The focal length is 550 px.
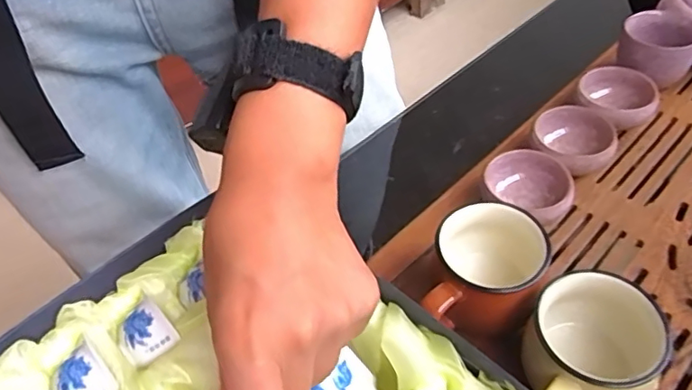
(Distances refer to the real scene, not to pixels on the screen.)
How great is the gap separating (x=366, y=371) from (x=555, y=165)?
21.7 centimetres

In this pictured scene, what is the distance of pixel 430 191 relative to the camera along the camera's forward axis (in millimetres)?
453

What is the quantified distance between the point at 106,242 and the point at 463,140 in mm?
322

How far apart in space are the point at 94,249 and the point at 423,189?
28.0cm

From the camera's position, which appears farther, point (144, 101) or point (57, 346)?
point (144, 101)

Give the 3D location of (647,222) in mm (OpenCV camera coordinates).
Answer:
(228, 21, 405)

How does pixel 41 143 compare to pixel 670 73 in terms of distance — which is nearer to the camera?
pixel 41 143

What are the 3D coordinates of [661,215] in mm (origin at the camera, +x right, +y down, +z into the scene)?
(241, 16, 409)

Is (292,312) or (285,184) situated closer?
(292,312)

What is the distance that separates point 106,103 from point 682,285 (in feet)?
1.425

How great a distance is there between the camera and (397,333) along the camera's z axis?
287 mm

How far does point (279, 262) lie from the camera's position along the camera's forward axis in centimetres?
23.2

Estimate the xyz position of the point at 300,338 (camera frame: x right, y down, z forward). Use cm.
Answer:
(-1.8, 5.6, 21.8)

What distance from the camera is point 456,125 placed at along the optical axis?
0.522 m

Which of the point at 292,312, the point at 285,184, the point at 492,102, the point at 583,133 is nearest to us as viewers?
the point at 292,312

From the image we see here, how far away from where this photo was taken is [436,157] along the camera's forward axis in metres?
0.490

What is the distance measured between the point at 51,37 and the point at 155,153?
0.431 ft

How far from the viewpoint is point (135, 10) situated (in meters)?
0.384

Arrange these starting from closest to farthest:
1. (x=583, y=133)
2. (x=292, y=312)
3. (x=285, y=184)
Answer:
(x=292, y=312) → (x=285, y=184) → (x=583, y=133)

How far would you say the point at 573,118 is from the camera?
0.453 meters

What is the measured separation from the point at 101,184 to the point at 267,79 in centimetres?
24.2

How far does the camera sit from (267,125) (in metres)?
0.252

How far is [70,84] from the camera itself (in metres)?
0.401
